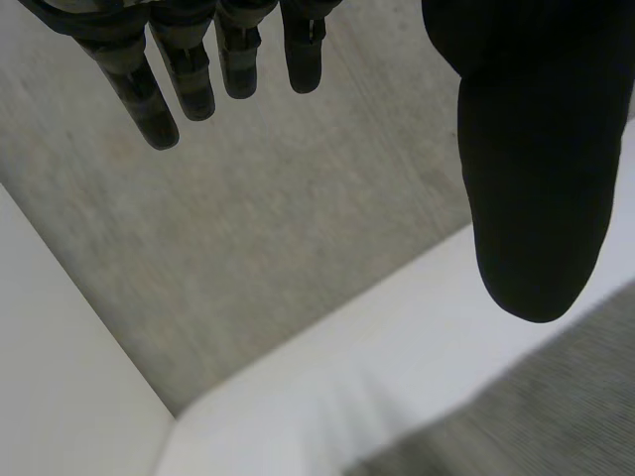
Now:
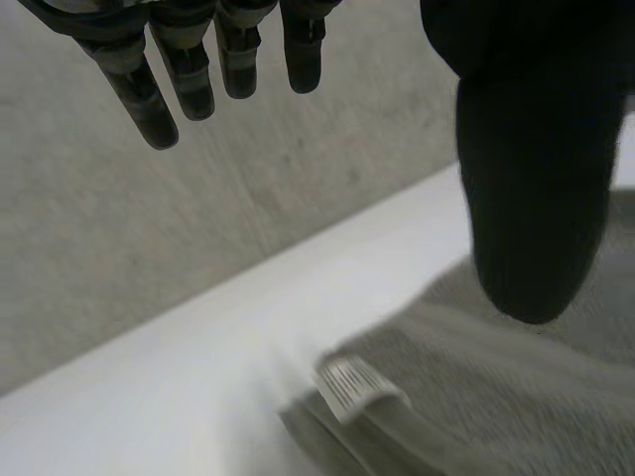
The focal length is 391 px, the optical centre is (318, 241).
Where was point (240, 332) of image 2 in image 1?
[453, 309]
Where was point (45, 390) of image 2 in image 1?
[264, 373]
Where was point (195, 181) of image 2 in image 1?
[368, 170]
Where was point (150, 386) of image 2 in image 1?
[375, 364]
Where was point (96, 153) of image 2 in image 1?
[280, 156]
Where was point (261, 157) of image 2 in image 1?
[428, 137]
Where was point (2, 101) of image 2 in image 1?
[206, 123]
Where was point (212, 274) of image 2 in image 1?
[391, 259]
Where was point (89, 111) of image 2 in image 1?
[272, 118]
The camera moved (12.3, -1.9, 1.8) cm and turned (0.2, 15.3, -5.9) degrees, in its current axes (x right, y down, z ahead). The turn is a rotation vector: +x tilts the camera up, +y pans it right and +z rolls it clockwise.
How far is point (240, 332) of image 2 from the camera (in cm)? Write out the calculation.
Match in image 1: (453, 309)
Lens distortion: small
Corrected for the turn = (453, 309) rotated by (-0.2, -15.3, 5.9) degrees = (337, 315)
Parallax in x = 337 − 240 = 97 px
Pixels from centre = 337 − 318 = 19 px
Depth = (focal length × move right − pixels from centre × move ahead) / parallax = (391 × 12.3 − 19 × 1.8) / 97 = (4809.3 − 34.2) / 97 = 4775.1 / 97 = 49.2 cm
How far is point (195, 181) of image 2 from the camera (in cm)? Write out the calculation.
Match in image 1: (368, 170)
Lens distortion: small
Corrected for the turn = (368, 170) rotated by (-0.2, -15.3, 5.9) degrees = (270, 172)
Parallax in x = 270 − 195 = 75 px
Pixels from centre = 270 − 318 = -48 px
Depth = (focal length × move right − pixels from centre × move ahead) / parallax = (391 × 12.3 − (-48) × 1.8) / 75 = (4809.3 − (-86.4)) / 75 = 4895.7 / 75 = 65.3 cm
